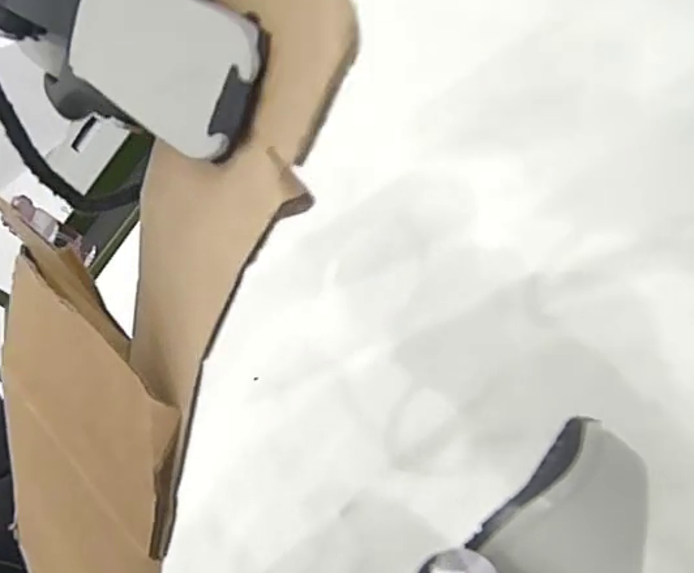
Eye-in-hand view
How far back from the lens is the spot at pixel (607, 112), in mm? Approximately 371 mm.
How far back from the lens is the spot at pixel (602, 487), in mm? Approximately 91 mm.
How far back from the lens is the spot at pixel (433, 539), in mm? Approximately 305 mm.
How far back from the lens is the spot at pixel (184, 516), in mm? Approximately 422 mm.
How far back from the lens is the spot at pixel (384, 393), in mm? Approximately 368 mm.
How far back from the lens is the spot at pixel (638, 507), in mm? Approximately 91 mm.
